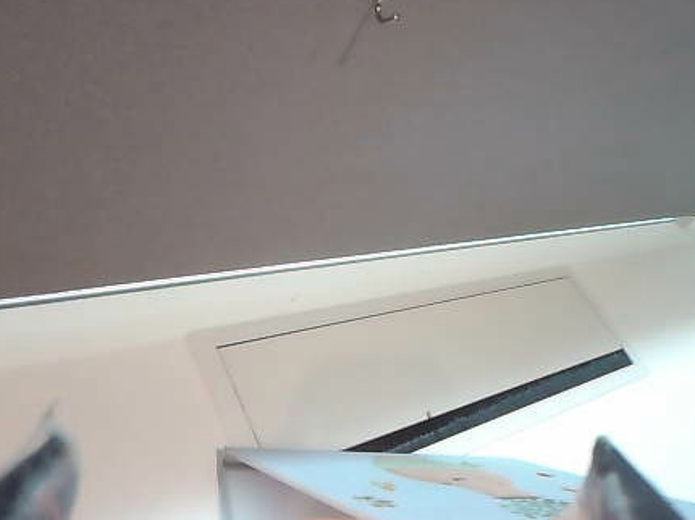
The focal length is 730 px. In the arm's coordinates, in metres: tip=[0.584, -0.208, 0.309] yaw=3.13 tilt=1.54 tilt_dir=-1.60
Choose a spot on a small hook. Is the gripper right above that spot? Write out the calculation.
Small hook: at (383, 18)
Spot straight below the gripper: below the image
Gap right in the image: about 0.014 m
Gap up in the image: about 0.250 m
Image right, in the arm's axes = (cos(yaw), sin(yaw)) = (cos(3.13), sin(3.13)) = (-1.000, 0.012)
Image up, in the arm's axes = (-sin(yaw), cos(yaw)) = (-0.012, -1.000)
Move = gap right * image right + gap up * image up = 0.014 * (-1.000, 0.012) + 0.250 * (-0.012, -1.000) = (-0.017, -0.250) m
Target = tip + move = (0.584, -0.208) + (-0.017, -0.250) = (0.567, -0.458) m
Distance to move = sqrt((-0.017)^2 + (-0.250)^2) = 0.251 m
Lined up (within 0.02 m)? 0.251 >= 0.02, so no
